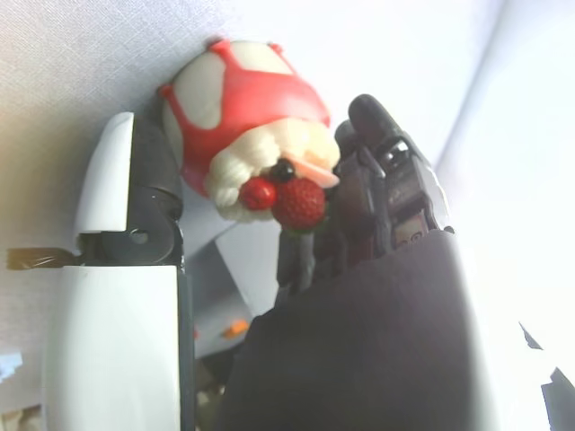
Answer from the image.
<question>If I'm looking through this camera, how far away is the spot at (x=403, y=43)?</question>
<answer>17.2cm</answer>
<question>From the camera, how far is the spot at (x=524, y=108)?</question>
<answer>24.9cm</answer>
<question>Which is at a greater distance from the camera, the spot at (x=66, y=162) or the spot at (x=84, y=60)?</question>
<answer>the spot at (x=66, y=162)</answer>
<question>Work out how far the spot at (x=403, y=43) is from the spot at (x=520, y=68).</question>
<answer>12.5cm</answer>
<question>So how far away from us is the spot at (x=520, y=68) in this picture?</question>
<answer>22.7cm</answer>
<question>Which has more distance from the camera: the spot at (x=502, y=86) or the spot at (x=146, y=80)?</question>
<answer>the spot at (x=502, y=86)</answer>
